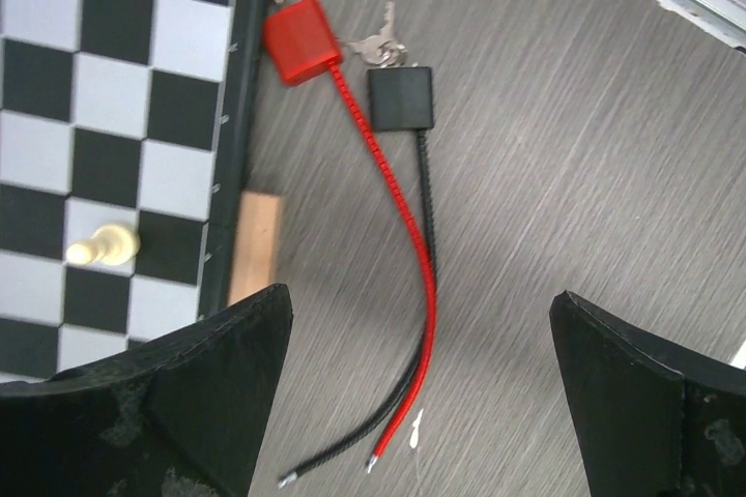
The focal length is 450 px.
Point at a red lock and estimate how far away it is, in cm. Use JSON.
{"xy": [299, 41], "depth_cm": 22.3}
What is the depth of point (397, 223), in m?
0.26
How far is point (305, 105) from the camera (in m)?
0.24
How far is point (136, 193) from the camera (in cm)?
23.2
